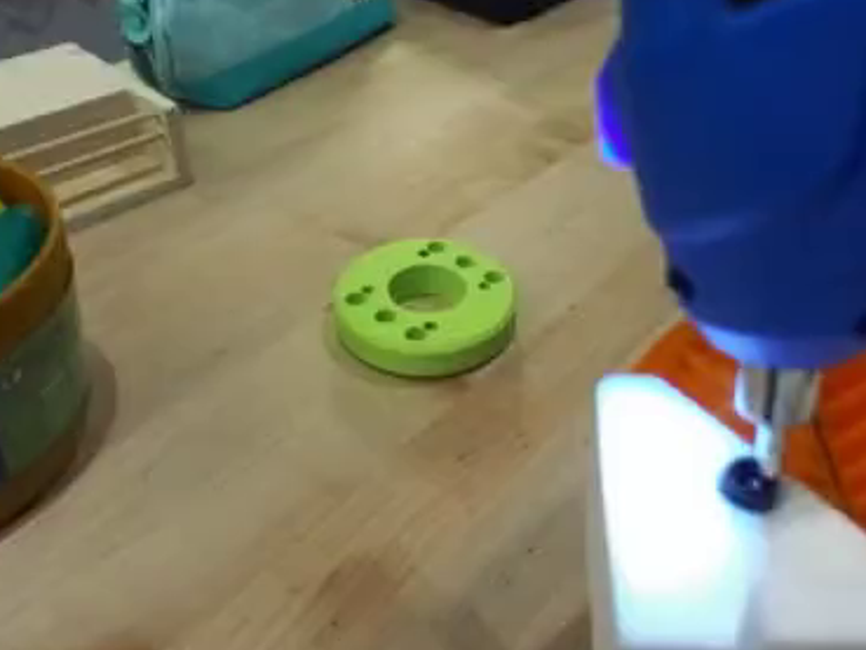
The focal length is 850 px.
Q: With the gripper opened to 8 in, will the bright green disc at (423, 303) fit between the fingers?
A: Yes.
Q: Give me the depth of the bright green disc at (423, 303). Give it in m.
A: 0.435 m.
